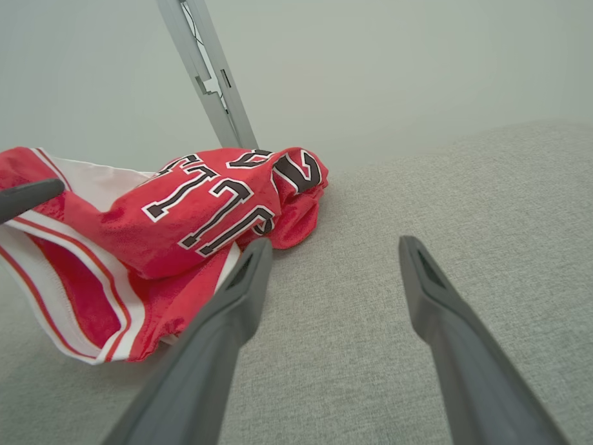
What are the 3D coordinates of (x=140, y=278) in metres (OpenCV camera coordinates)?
(-0.116, 0.042, 0.247)

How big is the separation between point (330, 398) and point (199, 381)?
0.460 feet

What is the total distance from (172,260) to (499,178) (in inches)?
12.16

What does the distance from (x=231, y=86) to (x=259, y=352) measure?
1.885 feet

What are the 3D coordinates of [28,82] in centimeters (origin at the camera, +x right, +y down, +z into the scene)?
(-53.1, -27.7, 65.3)

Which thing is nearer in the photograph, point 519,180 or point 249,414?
point 249,414

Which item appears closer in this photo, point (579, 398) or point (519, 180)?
point (579, 398)

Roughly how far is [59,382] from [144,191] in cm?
15.8

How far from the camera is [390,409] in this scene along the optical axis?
0.165 m

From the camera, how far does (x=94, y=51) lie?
62.2cm

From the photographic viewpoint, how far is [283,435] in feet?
0.563

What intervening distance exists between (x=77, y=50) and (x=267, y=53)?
1.182 feet

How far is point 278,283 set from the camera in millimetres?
264

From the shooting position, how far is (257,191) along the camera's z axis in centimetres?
25.2

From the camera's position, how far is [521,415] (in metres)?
0.054

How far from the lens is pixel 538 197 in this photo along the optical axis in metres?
0.262

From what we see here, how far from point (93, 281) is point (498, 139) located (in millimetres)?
450

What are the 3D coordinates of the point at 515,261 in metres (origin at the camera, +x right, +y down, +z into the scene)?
(0.157, 0.028, 0.214)

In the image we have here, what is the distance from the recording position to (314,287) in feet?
0.822

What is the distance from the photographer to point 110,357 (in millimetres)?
205

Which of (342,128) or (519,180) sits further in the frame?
(342,128)

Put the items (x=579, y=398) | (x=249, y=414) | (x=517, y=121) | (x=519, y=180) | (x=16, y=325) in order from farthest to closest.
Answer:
(x=517, y=121) > (x=16, y=325) > (x=519, y=180) > (x=249, y=414) > (x=579, y=398)

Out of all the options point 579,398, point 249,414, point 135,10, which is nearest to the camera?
point 579,398
